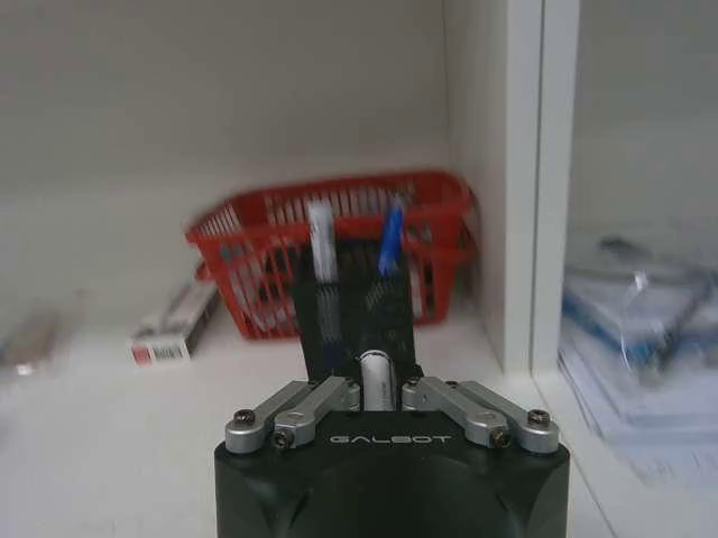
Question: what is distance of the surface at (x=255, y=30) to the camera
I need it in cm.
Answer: 45.4 cm.

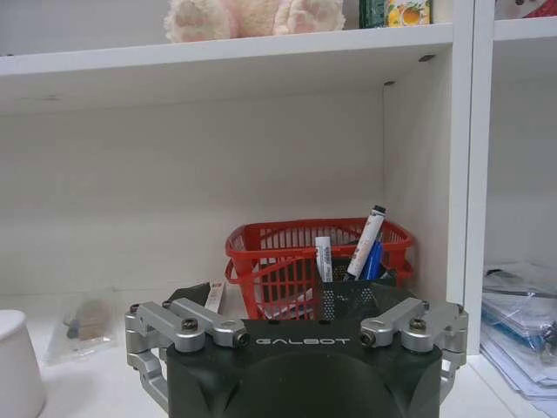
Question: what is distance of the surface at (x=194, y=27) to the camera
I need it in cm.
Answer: 34.9 cm.

